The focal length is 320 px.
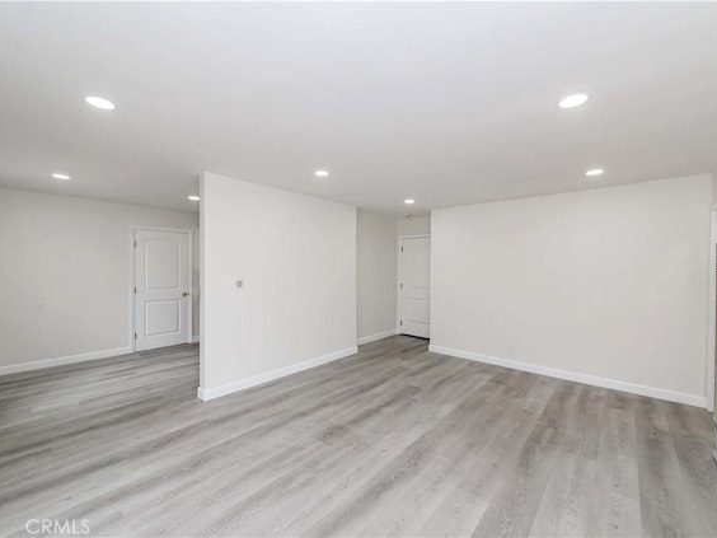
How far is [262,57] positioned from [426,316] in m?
5.84

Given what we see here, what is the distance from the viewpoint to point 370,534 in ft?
5.93

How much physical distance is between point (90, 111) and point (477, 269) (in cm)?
498

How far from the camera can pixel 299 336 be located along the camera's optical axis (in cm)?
464

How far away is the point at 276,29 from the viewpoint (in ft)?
4.46

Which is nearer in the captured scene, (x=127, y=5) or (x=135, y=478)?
(x=127, y=5)

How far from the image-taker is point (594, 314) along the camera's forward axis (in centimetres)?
430

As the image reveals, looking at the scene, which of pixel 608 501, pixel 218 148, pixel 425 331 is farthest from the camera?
pixel 425 331

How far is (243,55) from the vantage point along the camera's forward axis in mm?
1518

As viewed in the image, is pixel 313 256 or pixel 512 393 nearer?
pixel 512 393

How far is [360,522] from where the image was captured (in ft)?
6.23

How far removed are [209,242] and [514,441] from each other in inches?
140

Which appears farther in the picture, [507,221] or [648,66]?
[507,221]

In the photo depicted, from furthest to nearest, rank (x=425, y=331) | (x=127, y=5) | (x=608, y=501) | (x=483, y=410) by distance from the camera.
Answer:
(x=425, y=331)
(x=483, y=410)
(x=608, y=501)
(x=127, y=5)

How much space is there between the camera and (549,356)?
4635mm

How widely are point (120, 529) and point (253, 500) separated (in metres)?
0.73

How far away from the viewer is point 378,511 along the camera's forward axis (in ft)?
6.52

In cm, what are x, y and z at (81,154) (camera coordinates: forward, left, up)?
(284, 254, 105)

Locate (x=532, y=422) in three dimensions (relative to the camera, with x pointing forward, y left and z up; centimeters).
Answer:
(322, -166, -148)

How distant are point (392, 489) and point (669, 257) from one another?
158 inches

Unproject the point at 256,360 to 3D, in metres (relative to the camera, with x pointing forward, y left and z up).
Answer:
(4.05, 1.31, -1.16)

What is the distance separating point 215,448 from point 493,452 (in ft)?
7.45

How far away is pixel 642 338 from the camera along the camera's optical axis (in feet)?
13.1
